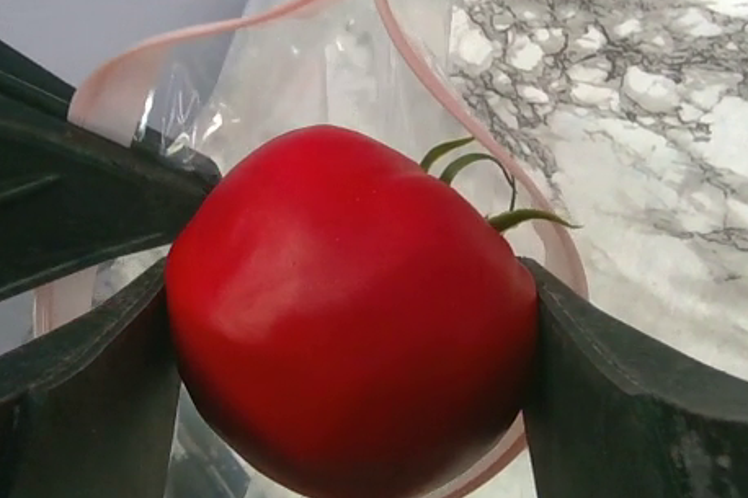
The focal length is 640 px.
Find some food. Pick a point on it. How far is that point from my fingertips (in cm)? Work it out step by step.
Where the fingertips would meet: pixel (356, 276), depth ≈ 14.9 cm
Food: pixel (355, 325), depth ≈ 10.1 cm
Ahead = object depth - fingertip depth = 10.1 - 14.9 = -4.8 cm
Right of the fingertips ≈ 0.2 cm
Down from the fingertips ≈ 0.1 cm
Total distance = √(ahead² + right² + down²) = √((-4.8)² + 0.2² + 0.1²) = 4.8 cm
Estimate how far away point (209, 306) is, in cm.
10.7
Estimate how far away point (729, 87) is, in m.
0.362
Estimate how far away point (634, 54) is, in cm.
40.1
